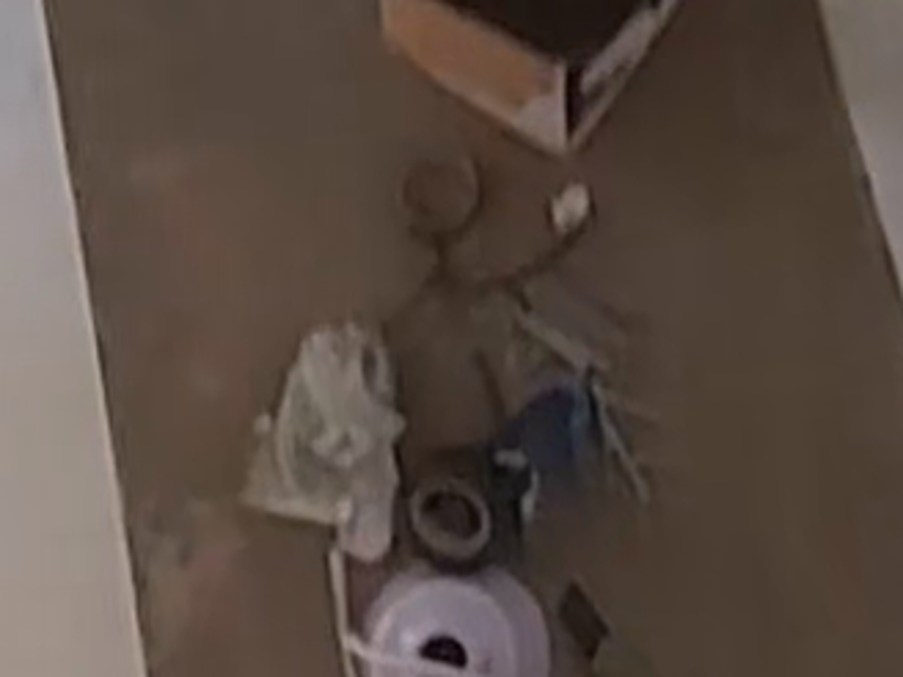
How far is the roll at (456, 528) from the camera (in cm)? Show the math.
Opposite edges: (453, 476), (453, 568)
Actual span ≈ 4.4 cm
Span in the image = 568 - 476 = 92 px
Focal length ≈ 2020 px
Distance = focal length × actual span / span in the image = 2020 × 4.4 / 92 = 96.6 cm
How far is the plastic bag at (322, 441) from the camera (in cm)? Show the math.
Opposite edges: (350, 320), (352, 558)
Actual span ≈ 11.6 cm
Span in the image = √((352 - 350)² + (558 - 320)²) = 238 px
Distance = focal length × actual span / span in the image = 2020 × 11.6 / 238 = 98.5 cm
